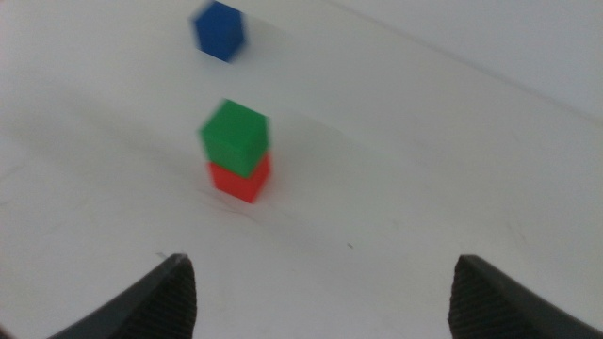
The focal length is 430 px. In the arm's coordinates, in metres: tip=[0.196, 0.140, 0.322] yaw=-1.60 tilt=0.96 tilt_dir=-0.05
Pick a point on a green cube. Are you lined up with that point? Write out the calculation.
Green cube: at (234, 138)
Going straight down, the gripper lands: below the image
Error right in the image ~ -0.064 m
Error up in the image ~ 0.213 m
Image right, in the arm's axes = (cos(yaw), sin(yaw)) = (cos(-1.60), sin(-1.60)) = (-0.029, -1.000)
Image up, in the arm's axes = (-sin(yaw), cos(yaw)) = (1.000, -0.029)
Move = error right * image right + error up * image up = -0.064 * (-0.029, -1.000) + 0.213 * (1.000, -0.029) = (0.215, 0.058) m
Goal = tip + move = (0.196, 0.140) + (0.215, 0.058) = (0.411, 0.198) m
Length of the move = sqrt(0.215**2 + 0.058**2) = 0.223 m
Lined up (within 0.02 m)? 0.223 >= 0.02, so no
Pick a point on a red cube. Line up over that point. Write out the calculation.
Red cube: at (247, 188)
Going straight down, the gripper lands: below the image
Error right in the image ~ -0.056 m
Error up in the image ~ 0.207 m
Image right, in the arm's axes = (cos(yaw), sin(yaw)) = (cos(-1.60), sin(-1.60)) = (-0.029, -1.000)
Image up, in the arm's axes = (-sin(yaw), cos(yaw)) = (1.000, -0.029)
Move = error right * image right + error up * image up = -0.056 * (-0.029, -1.000) + 0.207 * (1.000, -0.029) = (0.209, 0.050) m
Goal = tip + move = (0.196, 0.140) + (0.209, 0.050) = (0.405, 0.190) m
Length of the move = sqrt(0.209**2 + 0.050**2) = 0.215 m
Lined up before the move (within 0.02 m)? 0.215 >= 0.02, so no
